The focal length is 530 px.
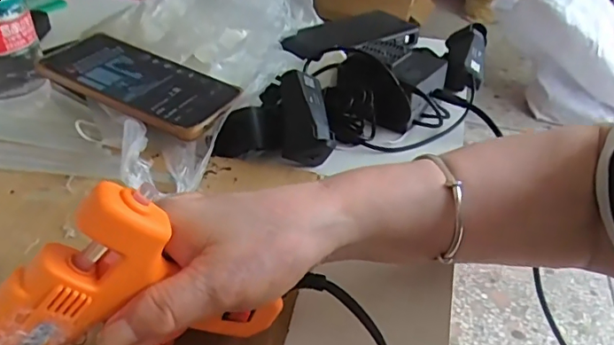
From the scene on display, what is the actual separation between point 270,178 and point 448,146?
164mm

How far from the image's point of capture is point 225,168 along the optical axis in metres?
0.401

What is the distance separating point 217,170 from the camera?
400 mm

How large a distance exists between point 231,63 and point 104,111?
5.32 inches

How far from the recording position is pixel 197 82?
0.454 metres

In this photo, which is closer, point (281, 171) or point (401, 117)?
point (281, 171)

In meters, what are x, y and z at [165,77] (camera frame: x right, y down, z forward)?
(-0.122, -0.082, 0.456)

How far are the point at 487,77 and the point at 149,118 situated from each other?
81.03 inches

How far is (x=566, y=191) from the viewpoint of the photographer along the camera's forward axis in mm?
293

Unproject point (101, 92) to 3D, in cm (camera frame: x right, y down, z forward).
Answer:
(-16.7, -6.5, 43.0)

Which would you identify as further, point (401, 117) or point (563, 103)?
point (563, 103)

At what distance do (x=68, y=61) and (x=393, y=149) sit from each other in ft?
0.964

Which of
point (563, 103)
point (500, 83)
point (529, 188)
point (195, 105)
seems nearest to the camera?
point (529, 188)

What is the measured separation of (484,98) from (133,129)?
192.3 cm

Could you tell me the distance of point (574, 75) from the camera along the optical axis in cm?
187.6

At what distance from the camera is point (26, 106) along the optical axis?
0.482 meters

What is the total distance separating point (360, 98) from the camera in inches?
17.00

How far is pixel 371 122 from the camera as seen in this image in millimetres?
440

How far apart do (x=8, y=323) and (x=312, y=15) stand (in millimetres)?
503

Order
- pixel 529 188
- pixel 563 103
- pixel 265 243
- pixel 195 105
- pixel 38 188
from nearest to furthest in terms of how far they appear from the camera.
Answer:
pixel 265 243 → pixel 529 188 → pixel 38 188 → pixel 195 105 → pixel 563 103

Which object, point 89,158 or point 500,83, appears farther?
point 500,83

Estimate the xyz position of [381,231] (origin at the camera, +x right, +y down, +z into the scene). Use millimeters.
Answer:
(38, 30, 267)

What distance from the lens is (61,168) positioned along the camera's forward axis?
1.292 feet
